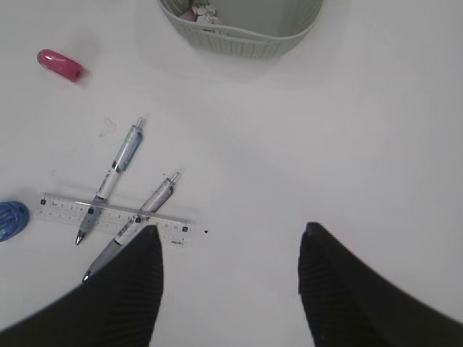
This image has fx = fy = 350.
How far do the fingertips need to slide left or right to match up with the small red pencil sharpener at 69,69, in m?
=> Left: 0.158 meters.
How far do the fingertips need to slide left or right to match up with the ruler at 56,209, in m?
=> Left: 0.177 meters.
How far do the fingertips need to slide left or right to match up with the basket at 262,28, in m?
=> Right: 0.044 meters.
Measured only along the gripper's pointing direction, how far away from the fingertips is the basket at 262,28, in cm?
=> 32.2 centimeters.
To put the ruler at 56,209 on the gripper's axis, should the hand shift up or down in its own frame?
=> Down.
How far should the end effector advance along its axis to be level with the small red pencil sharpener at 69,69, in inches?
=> 10.9 inches.
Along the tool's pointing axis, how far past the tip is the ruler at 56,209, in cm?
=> 22.5 centimeters.
